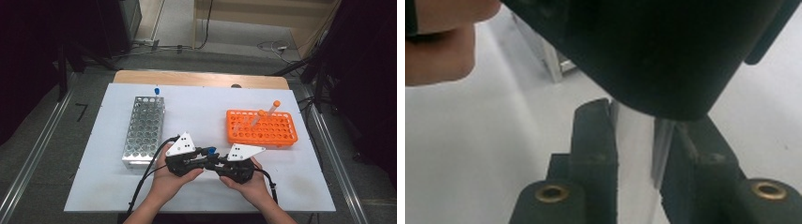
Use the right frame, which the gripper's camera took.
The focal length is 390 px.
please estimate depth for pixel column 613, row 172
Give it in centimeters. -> Around 7.8 centimeters.
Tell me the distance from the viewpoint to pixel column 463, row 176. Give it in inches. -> Around 8.7 inches.
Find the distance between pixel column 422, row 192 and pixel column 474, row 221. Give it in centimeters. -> Around 4.1 centimeters.
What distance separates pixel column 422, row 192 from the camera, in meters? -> Around 0.216 meters.
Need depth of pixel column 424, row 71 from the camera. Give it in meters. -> Around 0.144 meters.
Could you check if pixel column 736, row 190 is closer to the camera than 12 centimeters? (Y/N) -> Y.
